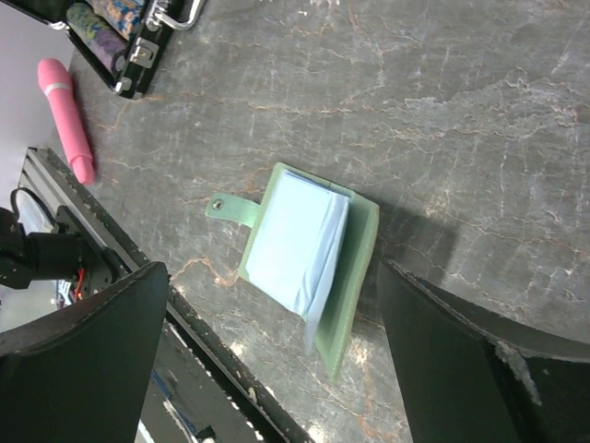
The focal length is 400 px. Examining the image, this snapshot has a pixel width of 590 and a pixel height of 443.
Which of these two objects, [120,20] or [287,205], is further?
[120,20]

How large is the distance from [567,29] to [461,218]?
114 millimetres

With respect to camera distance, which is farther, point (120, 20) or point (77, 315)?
point (120, 20)

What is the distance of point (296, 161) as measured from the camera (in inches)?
12.78

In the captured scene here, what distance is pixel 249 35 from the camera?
36.9cm

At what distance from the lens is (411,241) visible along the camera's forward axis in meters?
0.262

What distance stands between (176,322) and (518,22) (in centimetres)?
37.8

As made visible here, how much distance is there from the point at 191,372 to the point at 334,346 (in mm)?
205

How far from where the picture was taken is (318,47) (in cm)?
31.9

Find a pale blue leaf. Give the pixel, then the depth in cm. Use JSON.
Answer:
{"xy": [297, 240], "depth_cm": 30.3}

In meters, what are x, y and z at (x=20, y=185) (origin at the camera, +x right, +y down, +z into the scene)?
(-0.514, -0.066, 0.716)

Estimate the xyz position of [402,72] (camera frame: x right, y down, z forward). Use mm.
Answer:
(73, -101, 274)

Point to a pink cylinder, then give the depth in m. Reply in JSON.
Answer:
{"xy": [65, 115], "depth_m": 0.552}

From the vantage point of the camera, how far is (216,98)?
1.286 feet

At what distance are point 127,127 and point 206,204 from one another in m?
0.191

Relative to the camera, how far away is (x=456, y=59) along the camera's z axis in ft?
0.829

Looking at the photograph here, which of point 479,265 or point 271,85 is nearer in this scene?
point 479,265

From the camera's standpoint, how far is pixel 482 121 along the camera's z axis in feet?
0.791

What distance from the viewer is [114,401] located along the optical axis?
0.318ft
